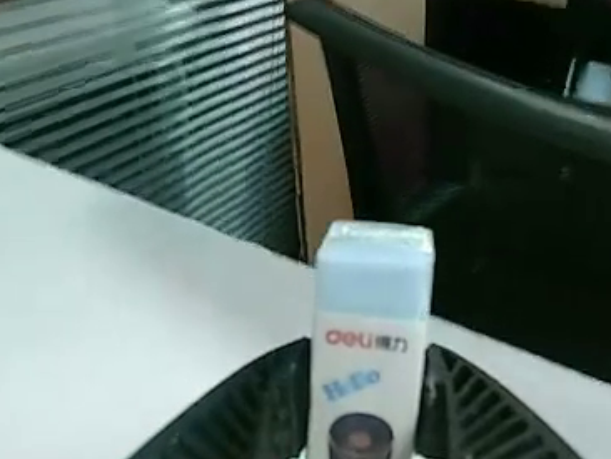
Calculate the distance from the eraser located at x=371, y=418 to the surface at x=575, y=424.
14.3 inches.
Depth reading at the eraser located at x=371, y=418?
4.9 inches.
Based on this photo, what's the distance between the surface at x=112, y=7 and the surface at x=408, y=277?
36.1 inches.
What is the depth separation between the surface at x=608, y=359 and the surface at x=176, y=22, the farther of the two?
17.1 inches.
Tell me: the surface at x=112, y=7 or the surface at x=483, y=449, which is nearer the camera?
The surface at x=483, y=449.
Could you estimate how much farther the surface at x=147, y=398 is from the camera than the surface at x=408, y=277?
13.2 inches.
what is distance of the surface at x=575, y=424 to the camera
17.4 inches.
